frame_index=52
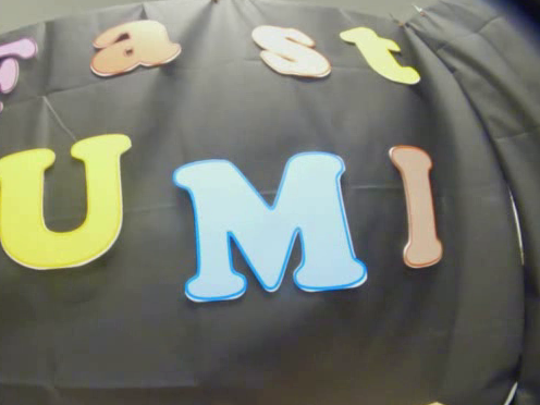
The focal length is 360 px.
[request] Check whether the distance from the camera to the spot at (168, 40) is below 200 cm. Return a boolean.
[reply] True
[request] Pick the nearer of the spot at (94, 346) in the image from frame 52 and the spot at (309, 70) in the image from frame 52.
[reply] spot at (94, 346) in the image from frame 52
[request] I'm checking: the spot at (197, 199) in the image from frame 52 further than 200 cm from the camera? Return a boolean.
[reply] False
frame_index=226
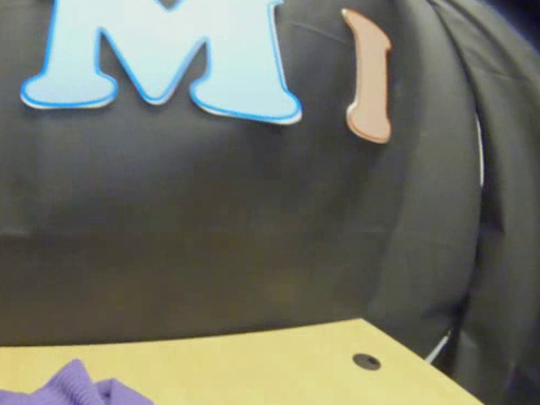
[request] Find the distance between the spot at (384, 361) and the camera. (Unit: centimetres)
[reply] 55.8
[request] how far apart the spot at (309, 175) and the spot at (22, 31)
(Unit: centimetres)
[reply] 49.7
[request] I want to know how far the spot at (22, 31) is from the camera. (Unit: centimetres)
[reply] 35.9
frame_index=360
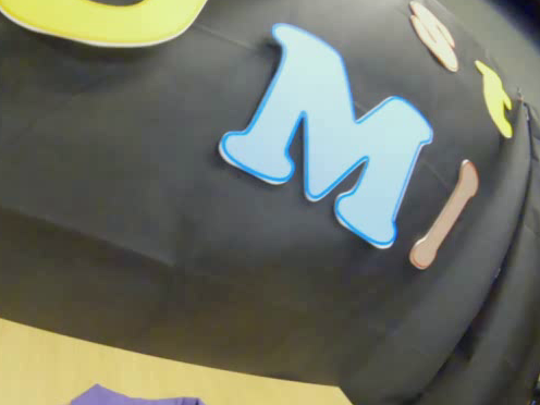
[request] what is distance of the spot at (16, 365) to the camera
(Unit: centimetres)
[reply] 30.7
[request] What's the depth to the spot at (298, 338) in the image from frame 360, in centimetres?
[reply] 68.8
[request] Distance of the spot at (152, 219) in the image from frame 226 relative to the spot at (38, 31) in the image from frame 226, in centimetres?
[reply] 36.1
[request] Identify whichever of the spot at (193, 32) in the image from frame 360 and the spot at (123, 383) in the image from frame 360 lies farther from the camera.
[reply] spot at (193, 32) in the image from frame 360
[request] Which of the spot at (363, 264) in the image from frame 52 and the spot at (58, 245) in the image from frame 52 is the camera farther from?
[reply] spot at (363, 264) in the image from frame 52
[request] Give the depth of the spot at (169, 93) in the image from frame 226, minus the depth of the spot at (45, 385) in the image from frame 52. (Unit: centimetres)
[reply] -9.6
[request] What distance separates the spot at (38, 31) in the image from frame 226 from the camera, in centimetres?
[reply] 37.0
